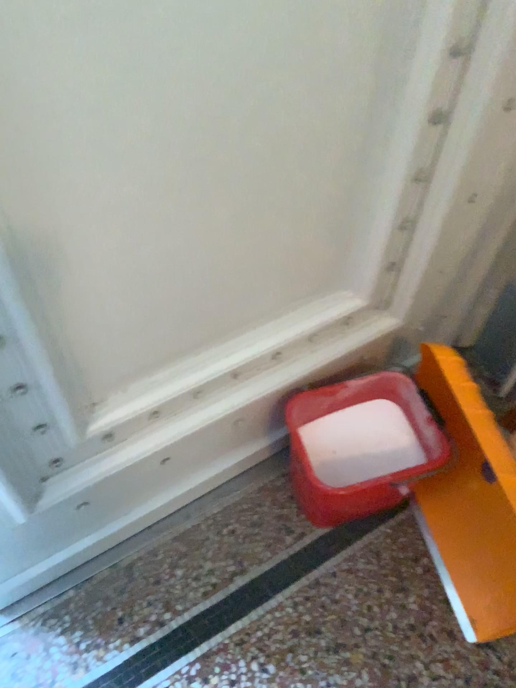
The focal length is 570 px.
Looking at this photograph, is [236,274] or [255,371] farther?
[255,371]

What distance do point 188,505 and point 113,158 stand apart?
89cm

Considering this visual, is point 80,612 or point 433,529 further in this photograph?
point 433,529

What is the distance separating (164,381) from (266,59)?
1.76 feet

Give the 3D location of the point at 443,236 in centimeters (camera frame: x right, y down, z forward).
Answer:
(37, -20, 114)

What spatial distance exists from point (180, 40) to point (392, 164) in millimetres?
432

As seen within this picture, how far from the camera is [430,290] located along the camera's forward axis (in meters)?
1.28

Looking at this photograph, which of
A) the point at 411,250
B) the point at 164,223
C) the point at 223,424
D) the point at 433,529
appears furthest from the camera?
the point at 433,529

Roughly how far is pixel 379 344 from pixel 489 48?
0.69m

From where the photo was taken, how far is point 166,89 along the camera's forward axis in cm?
61

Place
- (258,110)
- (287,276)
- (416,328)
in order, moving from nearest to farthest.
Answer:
(258,110), (287,276), (416,328)

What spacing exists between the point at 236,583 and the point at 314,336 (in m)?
0.55

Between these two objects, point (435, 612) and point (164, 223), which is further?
point (435, 612)

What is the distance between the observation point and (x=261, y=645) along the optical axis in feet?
3.72

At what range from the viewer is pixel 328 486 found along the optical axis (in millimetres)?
1105

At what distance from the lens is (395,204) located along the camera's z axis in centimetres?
96

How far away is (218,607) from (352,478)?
0.39 m

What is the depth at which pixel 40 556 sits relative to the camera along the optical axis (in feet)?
3.68

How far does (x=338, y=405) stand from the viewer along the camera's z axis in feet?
4.08

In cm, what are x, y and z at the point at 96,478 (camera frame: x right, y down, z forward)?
(-29, 26, 104)

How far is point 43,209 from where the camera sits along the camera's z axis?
24.8 inches

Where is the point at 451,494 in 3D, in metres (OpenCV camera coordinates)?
(0.43, 0.35, 1.26)

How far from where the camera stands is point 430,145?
0.92 metres
